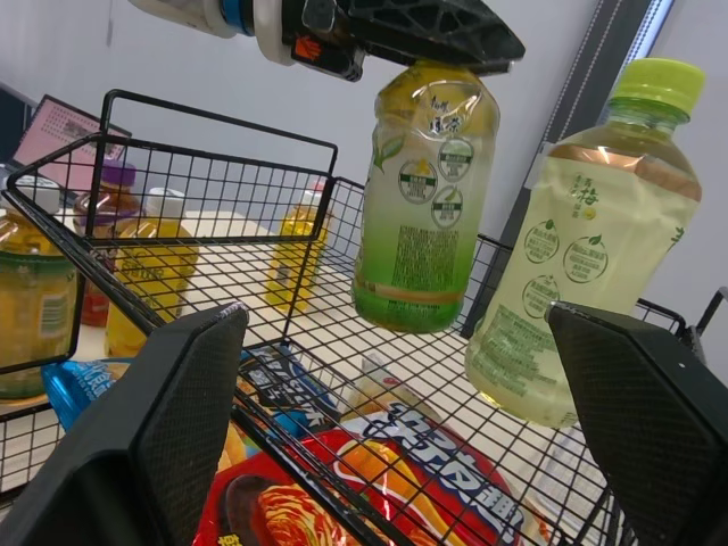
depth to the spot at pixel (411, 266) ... 199mm
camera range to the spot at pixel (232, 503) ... 201mm
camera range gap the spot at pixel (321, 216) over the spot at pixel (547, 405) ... 174mm
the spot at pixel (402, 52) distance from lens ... 180mm
